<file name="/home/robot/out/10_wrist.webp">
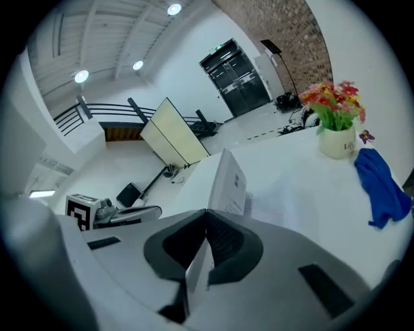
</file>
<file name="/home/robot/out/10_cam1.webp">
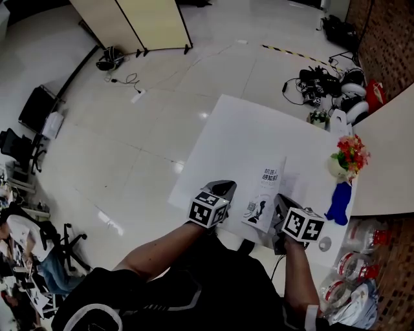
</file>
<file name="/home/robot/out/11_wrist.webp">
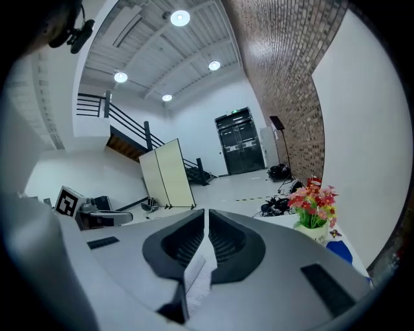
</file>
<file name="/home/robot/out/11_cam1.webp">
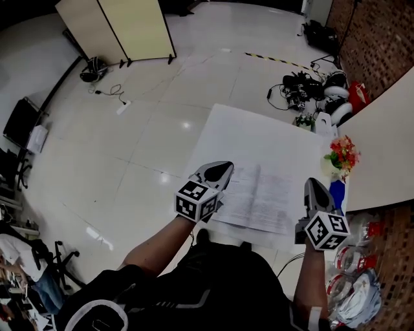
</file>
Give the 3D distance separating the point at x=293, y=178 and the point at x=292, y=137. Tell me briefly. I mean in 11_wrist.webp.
roughly 1.14 m
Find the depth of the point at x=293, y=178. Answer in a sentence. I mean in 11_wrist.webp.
It's 2.11 m away.
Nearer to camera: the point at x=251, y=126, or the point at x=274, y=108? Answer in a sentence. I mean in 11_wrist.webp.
The point at x=274, y=108 is nearer the lens.
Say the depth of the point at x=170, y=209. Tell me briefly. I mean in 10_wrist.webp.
Close to 0.42 m.
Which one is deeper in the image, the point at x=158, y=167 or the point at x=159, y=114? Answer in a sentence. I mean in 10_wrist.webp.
The point at x=158, y=167 is further away.
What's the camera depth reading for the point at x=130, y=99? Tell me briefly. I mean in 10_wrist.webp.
Roughly 2.72 m.
